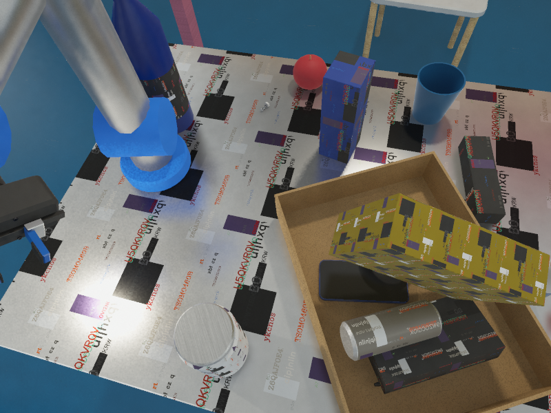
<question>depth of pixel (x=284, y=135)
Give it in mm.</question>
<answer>829mm</answer>
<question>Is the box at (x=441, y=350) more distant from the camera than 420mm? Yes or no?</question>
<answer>Yes</answer>
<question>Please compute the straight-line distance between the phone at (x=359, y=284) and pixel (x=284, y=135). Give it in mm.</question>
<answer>358mm</answer>
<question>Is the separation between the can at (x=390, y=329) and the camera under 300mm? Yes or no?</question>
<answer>No</answer>
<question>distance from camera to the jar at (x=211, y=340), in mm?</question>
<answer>501mm</answer>
